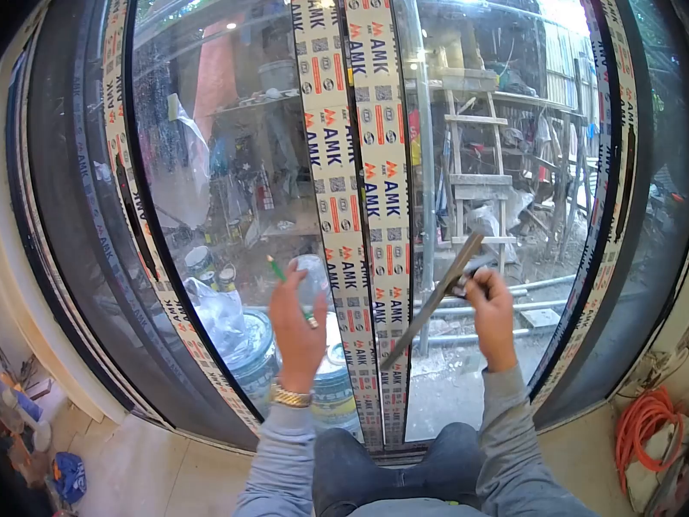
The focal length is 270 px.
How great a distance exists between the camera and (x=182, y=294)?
0.421 m

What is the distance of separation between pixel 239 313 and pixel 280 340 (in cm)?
45.0

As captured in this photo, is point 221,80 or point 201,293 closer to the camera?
point 201,293

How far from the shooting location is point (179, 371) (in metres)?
0.659

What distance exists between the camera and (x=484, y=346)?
1.073 feet

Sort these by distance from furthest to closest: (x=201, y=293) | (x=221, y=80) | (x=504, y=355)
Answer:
(x=221, y=80), (x=201, y=293), (x=504, y=355)

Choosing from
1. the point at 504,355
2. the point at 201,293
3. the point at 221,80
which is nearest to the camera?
the point at 504,355

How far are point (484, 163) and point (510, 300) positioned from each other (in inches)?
92.27

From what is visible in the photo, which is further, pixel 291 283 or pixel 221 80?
pixel 221 80

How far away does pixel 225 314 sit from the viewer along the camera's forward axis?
749mm

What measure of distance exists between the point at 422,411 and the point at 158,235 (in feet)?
4.327

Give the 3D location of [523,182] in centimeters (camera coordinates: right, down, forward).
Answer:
(229.5, -98.3, 274.8)

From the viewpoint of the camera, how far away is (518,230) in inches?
96.40

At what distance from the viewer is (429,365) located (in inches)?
54.86

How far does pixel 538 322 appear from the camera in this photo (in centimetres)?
133.4

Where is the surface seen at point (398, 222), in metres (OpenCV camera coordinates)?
(0.081, -0.054, 0.389)

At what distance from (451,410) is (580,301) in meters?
0.974

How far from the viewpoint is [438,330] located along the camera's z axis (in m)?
1.614

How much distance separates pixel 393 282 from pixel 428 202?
2.187 feet

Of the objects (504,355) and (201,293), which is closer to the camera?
(504,355)

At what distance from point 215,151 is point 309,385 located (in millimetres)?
2135

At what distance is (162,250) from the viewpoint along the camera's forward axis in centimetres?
37.4

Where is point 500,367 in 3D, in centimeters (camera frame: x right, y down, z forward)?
(22.1, 15.8, 30.6)
